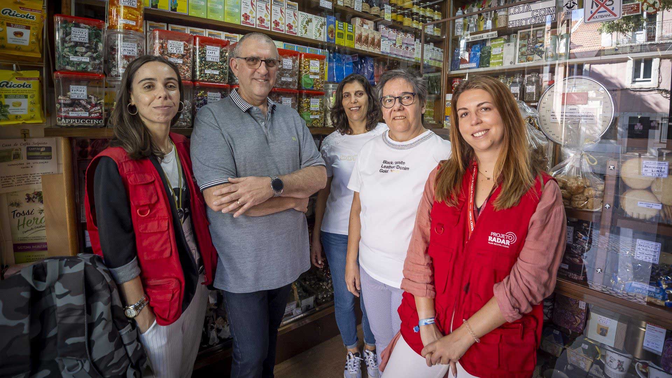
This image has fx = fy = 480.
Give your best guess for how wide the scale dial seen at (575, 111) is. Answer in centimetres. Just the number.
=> 25.7
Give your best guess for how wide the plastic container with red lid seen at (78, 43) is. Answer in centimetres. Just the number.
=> 17.3
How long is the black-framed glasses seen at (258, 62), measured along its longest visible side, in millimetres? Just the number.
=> 147
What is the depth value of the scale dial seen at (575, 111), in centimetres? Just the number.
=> 159.8
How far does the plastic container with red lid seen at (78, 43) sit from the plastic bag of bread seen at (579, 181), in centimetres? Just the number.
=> 173.6
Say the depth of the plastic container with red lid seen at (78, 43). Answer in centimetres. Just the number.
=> 162.9
